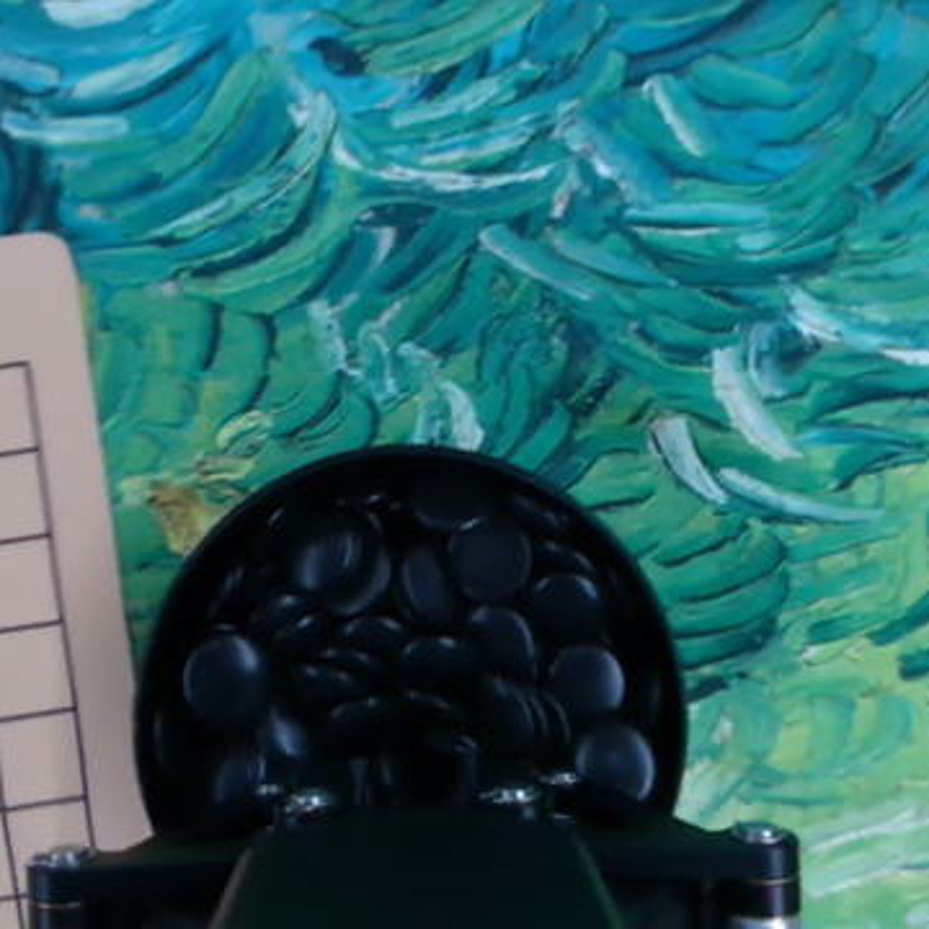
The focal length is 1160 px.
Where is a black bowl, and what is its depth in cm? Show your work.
Pixel: (406, 641)
Opposite edges: (151, 645), (664, 622)
Apparent size = sqrt((664 - 151)^2 + (645 - 622)^2) = 514 px
Physical size ≈ 12.3 cm
Distance = focal length * physical size / apparent size = 1160 * 12.3 / 514 = 27.8 cm
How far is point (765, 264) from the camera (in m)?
0.32
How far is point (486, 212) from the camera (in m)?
0.32
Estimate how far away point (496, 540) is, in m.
0.28
